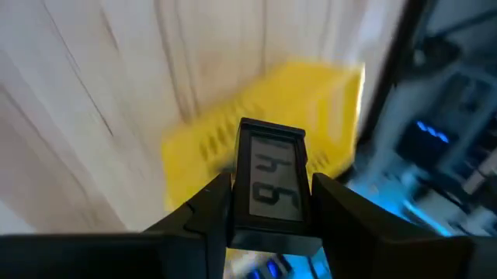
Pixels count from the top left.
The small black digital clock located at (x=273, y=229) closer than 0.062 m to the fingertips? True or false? true
